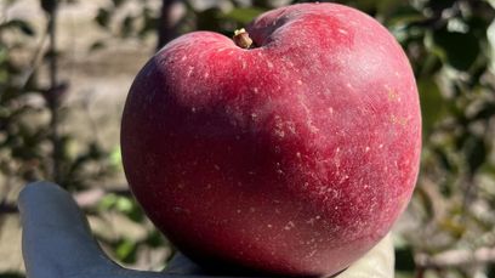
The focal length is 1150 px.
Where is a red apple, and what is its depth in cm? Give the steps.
Position in the image: (277, 140)
Edge pixels: (126, 174), (417, 108)
Size in the image = √((417 − 126)² + (174 − 108)²) = 298 px
Actual size ≈ 9.5 cm
Depth = focal length × actual size ÷ size in the image = 1150 × 9.5 ÷ 298 = 36.7 cm
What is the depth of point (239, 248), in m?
0.369
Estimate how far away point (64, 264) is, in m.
0.363
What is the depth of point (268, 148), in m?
0.356
